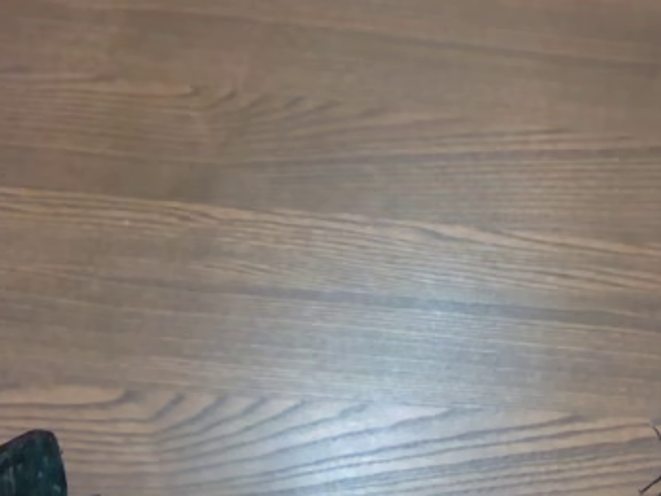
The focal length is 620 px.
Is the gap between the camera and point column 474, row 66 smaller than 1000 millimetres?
yep
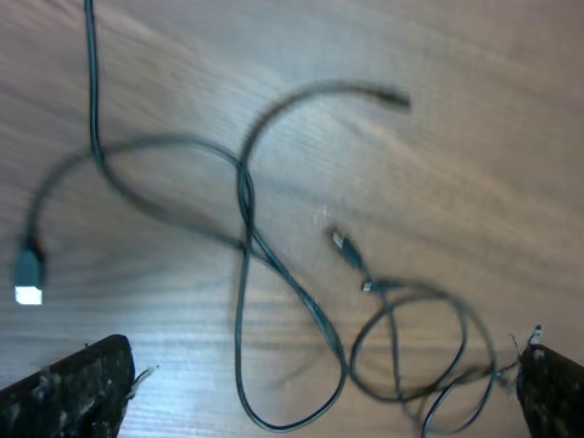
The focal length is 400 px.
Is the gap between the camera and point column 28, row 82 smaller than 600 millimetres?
yep
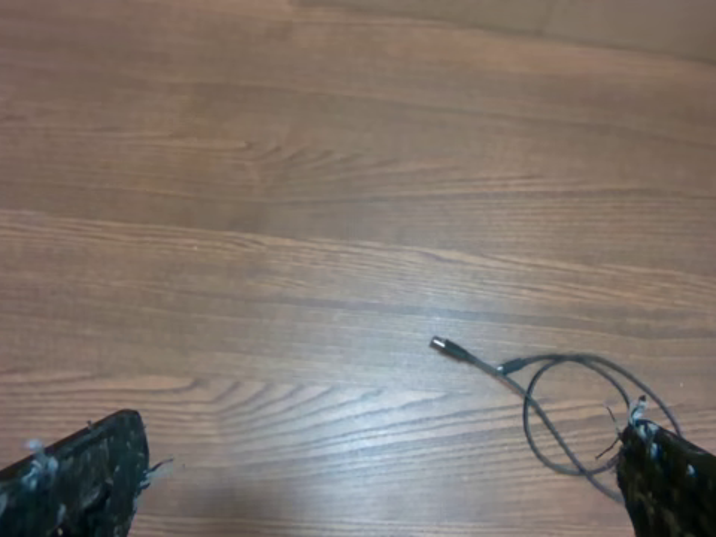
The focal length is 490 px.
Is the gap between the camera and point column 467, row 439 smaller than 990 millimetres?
yep
